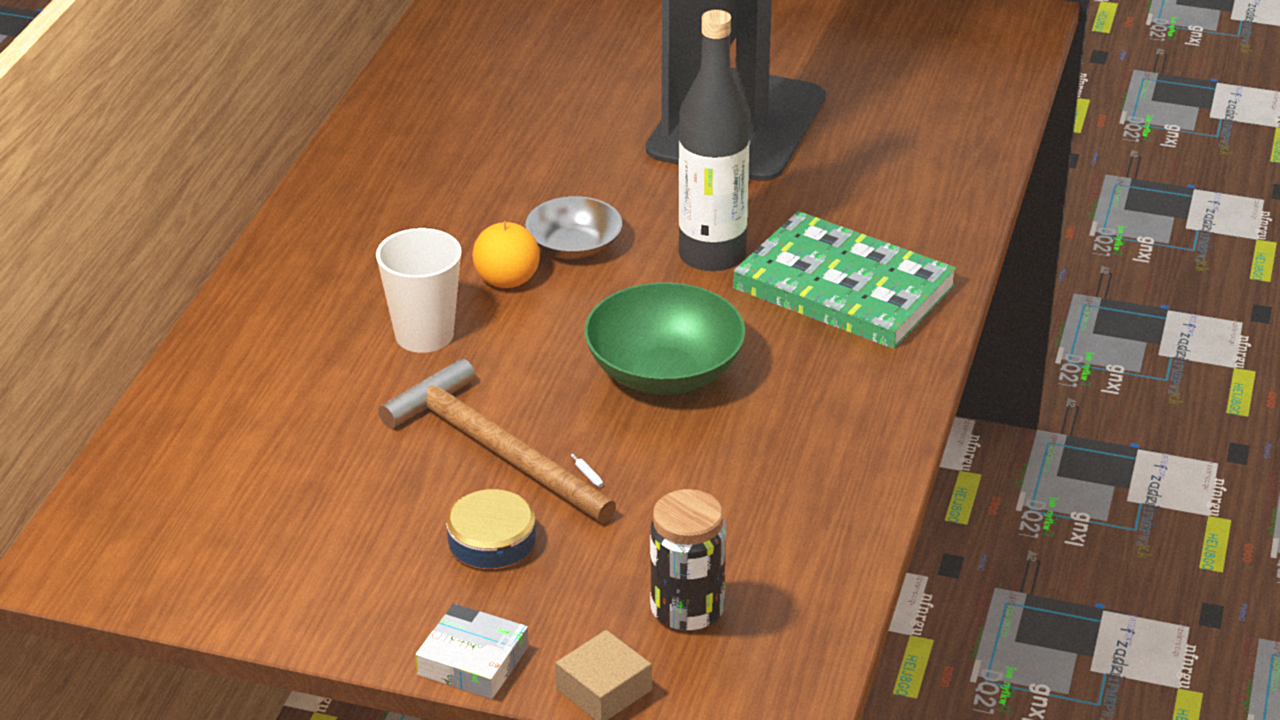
please estimate depth for the plug at (588, 471) -> ~2.50 metres
What distance separates the hammer at (491, 436) from the camera? -> ~2.52 metres
Based on this photo, what's the distance between the bowl at (574, 227) and the book at (845, 279)? -> ~0.33 metres
I'd like the distance from the camera to the book at (845, 279). -> ~2.73 metres
How far is pixel (305, 400) from where the picture was taken? -> ~2.61 metres
need distance pixel (297, 462) to the plug at (588, 471) -> ~0.30 metres
